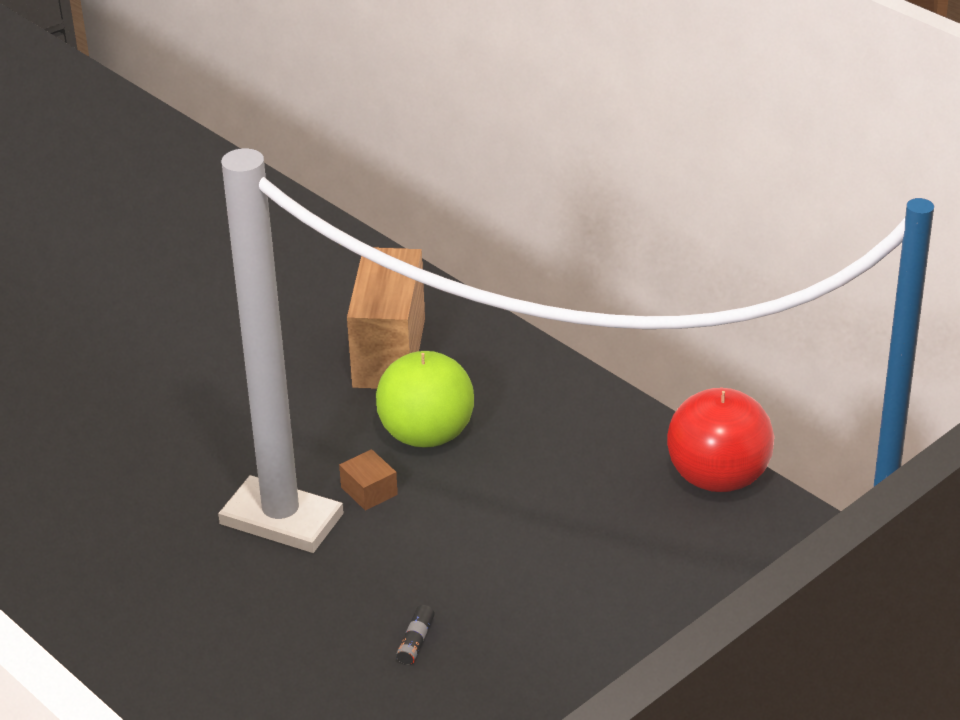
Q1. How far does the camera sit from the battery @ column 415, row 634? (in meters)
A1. 1.58 meters

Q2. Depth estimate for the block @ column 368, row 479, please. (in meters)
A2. 1.71 meters

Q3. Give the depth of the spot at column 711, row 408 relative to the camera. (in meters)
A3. 1.68 meters

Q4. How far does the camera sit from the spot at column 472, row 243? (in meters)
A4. 2.56 meters

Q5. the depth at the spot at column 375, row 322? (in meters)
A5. 1.79 meters

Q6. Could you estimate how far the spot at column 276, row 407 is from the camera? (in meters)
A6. 1.62 meters

